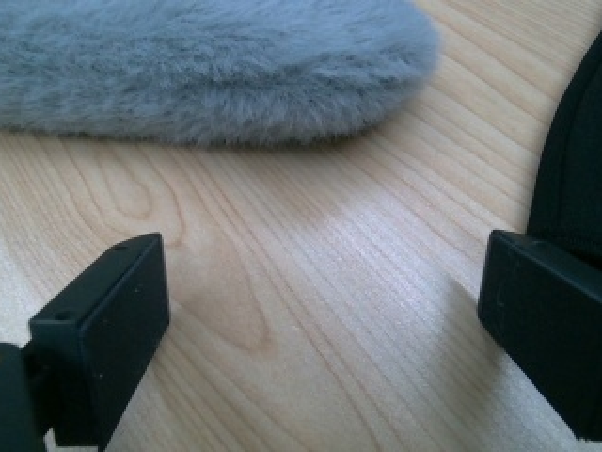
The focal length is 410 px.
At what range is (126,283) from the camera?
0.220 ft

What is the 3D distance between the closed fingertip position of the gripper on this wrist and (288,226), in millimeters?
11

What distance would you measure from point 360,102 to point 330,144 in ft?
0.085

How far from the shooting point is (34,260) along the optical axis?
10.7cm

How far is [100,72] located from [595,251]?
0.449 feet

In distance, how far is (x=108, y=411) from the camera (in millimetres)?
62

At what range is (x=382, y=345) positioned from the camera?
0.099m

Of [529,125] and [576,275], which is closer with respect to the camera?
[576,275]

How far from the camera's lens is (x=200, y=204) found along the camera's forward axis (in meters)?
0.117

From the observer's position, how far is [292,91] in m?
0.111

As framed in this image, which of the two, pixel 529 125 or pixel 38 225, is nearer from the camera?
pixel 38 225

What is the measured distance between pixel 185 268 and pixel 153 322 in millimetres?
29

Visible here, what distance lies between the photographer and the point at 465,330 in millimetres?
101

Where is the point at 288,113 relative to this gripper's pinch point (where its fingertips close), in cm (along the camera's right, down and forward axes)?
(-0.8, -3.8, 0.2)

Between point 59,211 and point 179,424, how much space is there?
0.226 ft

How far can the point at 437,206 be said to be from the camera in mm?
119

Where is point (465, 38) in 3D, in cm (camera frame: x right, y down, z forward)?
(6.2, -7.1, 15.5)

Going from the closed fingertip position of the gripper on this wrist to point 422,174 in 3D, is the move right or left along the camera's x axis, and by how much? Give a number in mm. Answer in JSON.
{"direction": "right", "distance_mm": 31}

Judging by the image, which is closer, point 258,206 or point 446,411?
point 446,411

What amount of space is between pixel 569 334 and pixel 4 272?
0.128 meters

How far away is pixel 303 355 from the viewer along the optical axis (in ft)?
0.319

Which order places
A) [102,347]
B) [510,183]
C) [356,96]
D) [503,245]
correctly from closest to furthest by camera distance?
[102,347] → [503,245] → [356,96] → [510,183]

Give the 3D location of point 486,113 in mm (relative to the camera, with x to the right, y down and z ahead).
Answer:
(61, -37, 137)

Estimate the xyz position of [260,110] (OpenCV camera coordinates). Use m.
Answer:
(-0.011, -0.032, 0.114)

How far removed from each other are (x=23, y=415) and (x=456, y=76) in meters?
0.151

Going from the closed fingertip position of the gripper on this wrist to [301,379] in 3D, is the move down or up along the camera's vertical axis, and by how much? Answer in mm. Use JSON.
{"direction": "down", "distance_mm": 29}

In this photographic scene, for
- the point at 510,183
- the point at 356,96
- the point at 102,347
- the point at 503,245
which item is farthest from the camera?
the point at 510,183
